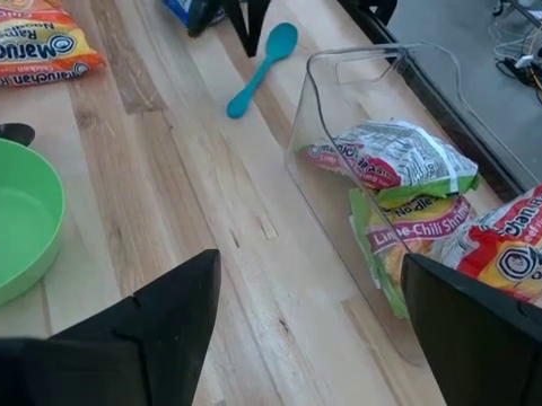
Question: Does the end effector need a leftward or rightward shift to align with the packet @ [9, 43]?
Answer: From what I can see, left.

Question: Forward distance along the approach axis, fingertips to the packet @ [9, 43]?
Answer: Still 0.245 m.

